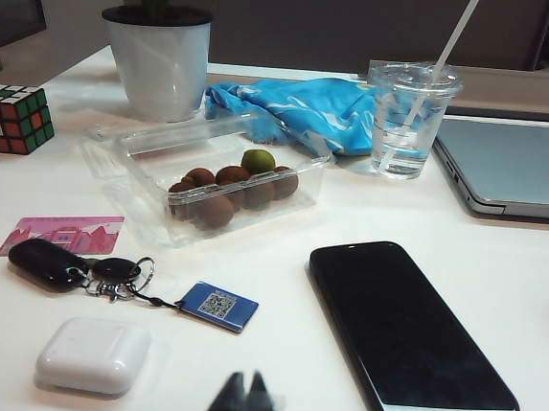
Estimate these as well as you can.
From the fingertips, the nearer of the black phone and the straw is the black phone.
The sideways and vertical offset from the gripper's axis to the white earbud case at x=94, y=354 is 10.0 cm left and 10.6 cm down.
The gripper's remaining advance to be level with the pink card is 24.5 cm.
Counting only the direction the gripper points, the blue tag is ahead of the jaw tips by 16.9 cm.
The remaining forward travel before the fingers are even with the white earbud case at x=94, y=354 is 10.9 cm.
